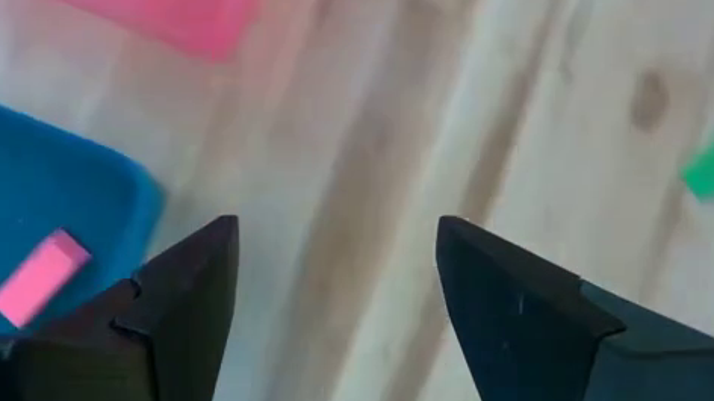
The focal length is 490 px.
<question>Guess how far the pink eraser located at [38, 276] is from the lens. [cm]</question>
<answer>It's 25.4 cm away.</answer>
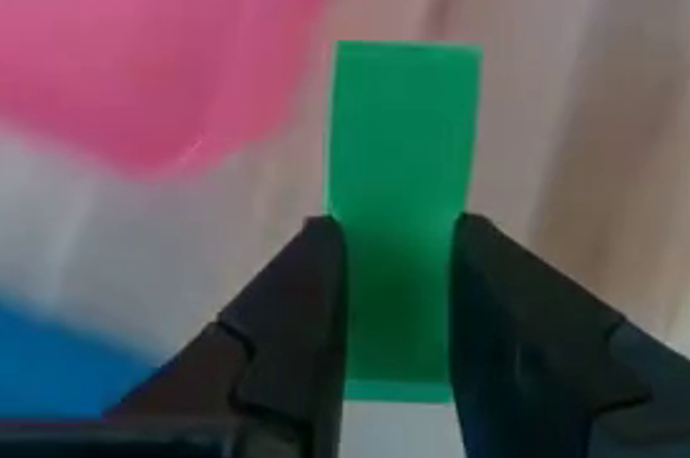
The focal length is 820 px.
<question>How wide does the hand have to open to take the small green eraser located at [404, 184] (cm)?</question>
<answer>1.5 cm wide.</answer>
